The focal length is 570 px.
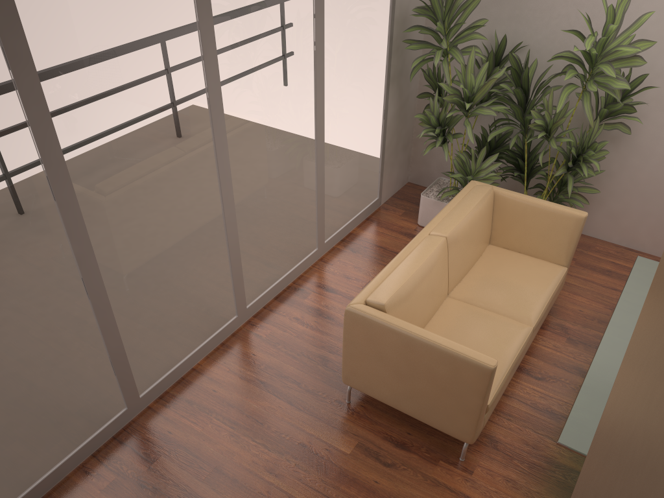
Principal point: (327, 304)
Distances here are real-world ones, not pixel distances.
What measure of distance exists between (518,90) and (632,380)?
14.8ft

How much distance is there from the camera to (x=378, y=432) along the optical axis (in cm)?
348

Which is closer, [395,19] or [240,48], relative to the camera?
[240,48]

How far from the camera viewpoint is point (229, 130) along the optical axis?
3337 mm

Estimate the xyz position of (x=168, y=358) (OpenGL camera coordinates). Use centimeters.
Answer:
(-101, -34, -363)

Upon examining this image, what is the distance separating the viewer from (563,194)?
4.62m

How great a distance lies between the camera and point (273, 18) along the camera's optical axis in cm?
331

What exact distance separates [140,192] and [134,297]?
594 millimetres

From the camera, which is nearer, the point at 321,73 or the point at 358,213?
the point at 321,73

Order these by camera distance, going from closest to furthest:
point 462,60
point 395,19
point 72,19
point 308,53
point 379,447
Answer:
1. point 72,19
2. point 379,447
3. point 308,53
4. point 462,60
5. point 395,19

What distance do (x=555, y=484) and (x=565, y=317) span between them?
150 cm

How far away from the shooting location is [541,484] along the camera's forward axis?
3210mm

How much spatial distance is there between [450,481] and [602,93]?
3.26 m

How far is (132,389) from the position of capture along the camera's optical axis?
11.3 ft

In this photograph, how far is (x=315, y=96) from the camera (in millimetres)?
3946

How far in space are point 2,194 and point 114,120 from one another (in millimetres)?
617

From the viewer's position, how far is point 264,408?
11.9ft

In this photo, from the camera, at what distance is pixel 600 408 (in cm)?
291

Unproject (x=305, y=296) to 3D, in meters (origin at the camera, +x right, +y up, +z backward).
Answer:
(-0.18, 0.06, -4.48)

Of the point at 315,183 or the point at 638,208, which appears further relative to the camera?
the point at 638,208

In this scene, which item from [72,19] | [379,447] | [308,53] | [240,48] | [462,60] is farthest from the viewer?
[462,60]

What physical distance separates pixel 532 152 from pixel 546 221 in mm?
878

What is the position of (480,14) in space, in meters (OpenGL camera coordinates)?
(1.24, 2.35, -4.65)
